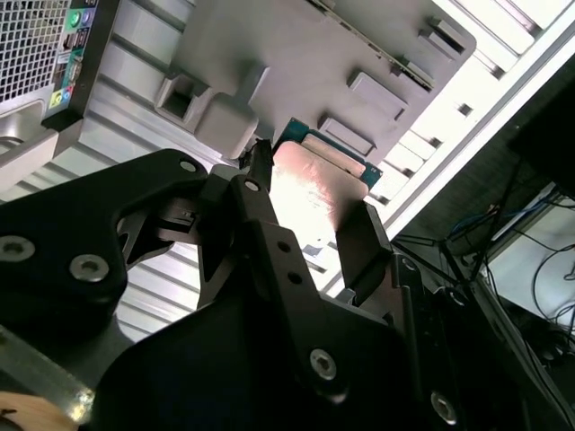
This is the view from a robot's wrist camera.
Question: The spot at (393,256) and the spot at (177,109): which of them is farther from the lens?
Answer: spot at (177,109)

Question: Can you tell if the spot at (540,273) is more than 3 m away from the camera? (Y/N)
Answer: N

Question: Please determine whether the spot at (269,214) is closer to the camera than the spot at (18,372). (Y/N)
Answer: N

Question: What's the depth of the spot at (381,323) in this frame? (Unit: meters) Roughly is fine.
Answer: 0.09

Question: What's the distance to the spot at (549,109) from the camera position? (Unit: meters) Roughly is fine.
Answer: 1.15

Question: need distance the spot at (393,256) to the spot at (540,273)
(Unit: meters) Roughly is fine.
Answer: 1.56

